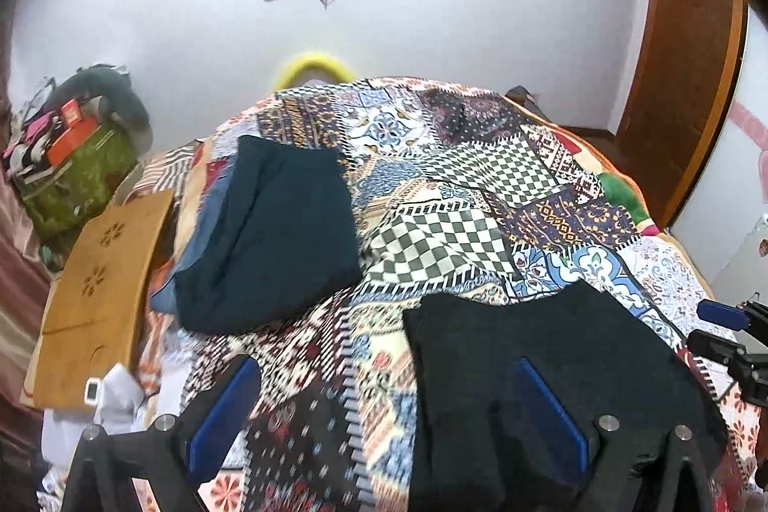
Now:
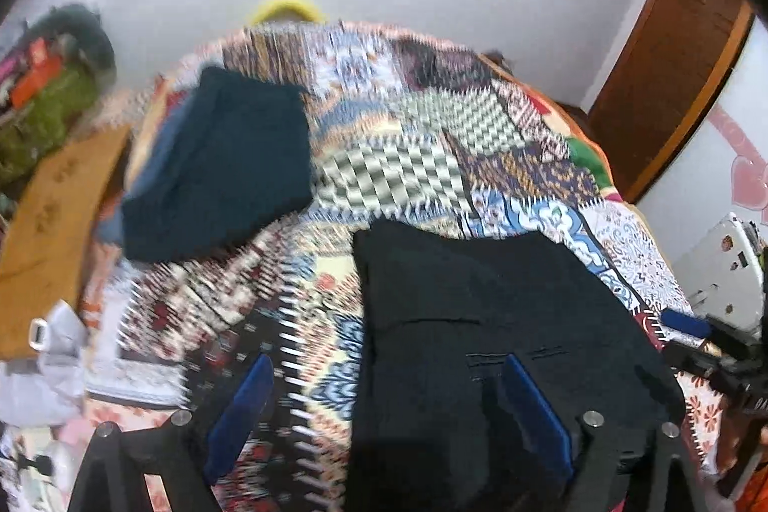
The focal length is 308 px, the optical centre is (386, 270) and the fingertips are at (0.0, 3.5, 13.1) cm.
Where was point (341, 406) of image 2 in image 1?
[400, 475]
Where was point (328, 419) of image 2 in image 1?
[389, 487]
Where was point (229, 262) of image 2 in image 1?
[287, 338]
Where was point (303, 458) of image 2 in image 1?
out of view
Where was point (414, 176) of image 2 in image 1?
[457, 243]
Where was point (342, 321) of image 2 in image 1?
[398, 399]
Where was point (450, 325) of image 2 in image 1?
[500, 391]
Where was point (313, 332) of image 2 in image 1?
[372, 411]
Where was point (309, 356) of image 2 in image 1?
[369, 435]
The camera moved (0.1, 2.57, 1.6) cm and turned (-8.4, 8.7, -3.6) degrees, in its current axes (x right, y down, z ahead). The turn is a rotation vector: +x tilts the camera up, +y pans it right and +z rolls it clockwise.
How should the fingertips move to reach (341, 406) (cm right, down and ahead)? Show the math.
In image 1: (400, 475)
Lens distortion: too large to triangulate
Depth ≈ 15.6 cm
Right of the camera ≈ -2.5 cm
Down from the camera ≈ 7.5 cm
From the fingertips = (right, down, depth) - fingertips = (-2.5, 7.5, 15.6) - (0.0, 3.5, 13.1) = (-2.5, 4.0, 2.5) cm
Between the fingers? no
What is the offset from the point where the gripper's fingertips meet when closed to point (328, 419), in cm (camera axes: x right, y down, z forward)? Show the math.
In image 1: (389, 487)
Lens distortion: too large to triangulate
Depth ≈ 15.1 cm
Right of the camera ≈ -3.2 cm
Down from the camera ≈ 8.1 cm
From the fingertips = (right, down, depth) - fingertips = (-3.2, 8.1, 15.1) - (0.0, 3.5, 13.1) = (-3.2, 4.6, 2.0) cm
Between the fingers? no
